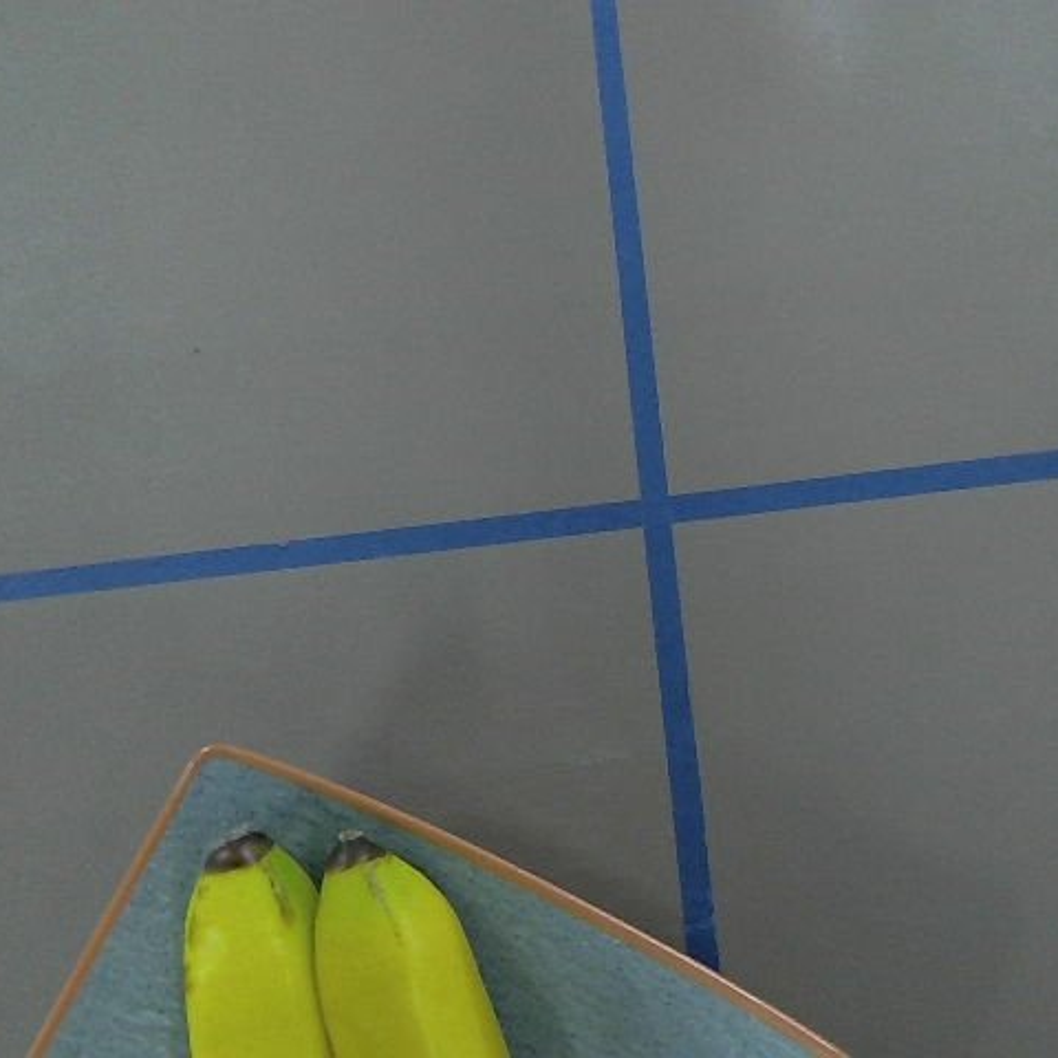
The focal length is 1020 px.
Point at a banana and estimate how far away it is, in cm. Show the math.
Position in the image: (402, 990)
Opposite edges: (316, 944), (468, 944)
Size in the image = 468 - 316 = 152 px
Physical size ≈ 3.9 cm
Distance = focal length · physical size / size in the image = 1020 · 3.9 / 152 = 26.2 cm
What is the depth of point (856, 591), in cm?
34.9
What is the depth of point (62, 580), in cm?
37.0
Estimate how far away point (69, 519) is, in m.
0.374
